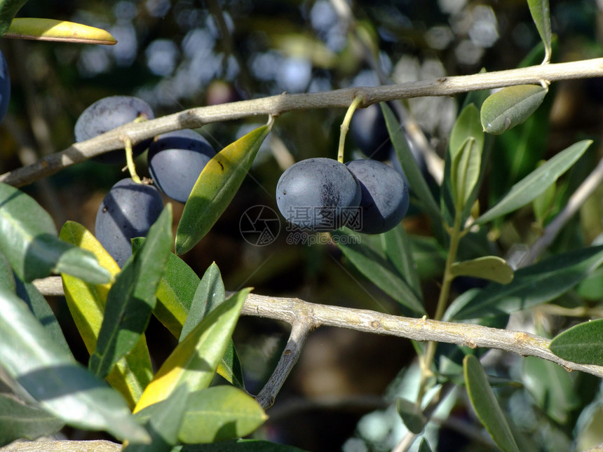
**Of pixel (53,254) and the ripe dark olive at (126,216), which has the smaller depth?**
pixel (53,254)

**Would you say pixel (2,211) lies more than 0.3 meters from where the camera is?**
no

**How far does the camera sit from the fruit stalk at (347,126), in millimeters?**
193 millimeters

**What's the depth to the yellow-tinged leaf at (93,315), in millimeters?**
184 millimeters

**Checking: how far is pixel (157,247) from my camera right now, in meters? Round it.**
0.15 meters

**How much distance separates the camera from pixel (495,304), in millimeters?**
238 millimeters

